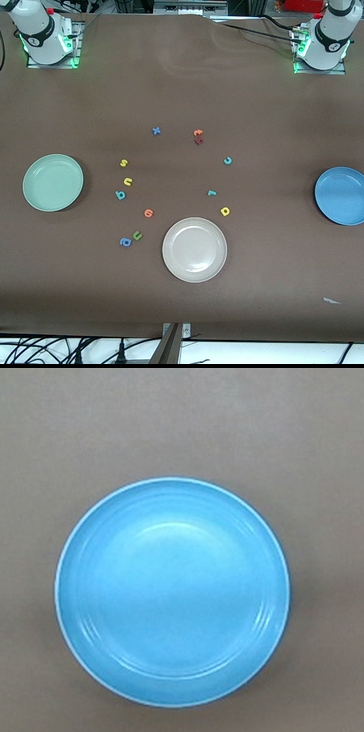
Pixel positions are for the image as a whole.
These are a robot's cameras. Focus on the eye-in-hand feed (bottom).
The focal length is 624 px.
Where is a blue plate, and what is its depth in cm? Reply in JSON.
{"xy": [174, 591], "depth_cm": 54.4}
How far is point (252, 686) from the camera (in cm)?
56.5
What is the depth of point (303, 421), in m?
0.54
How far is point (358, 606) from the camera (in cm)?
55.9
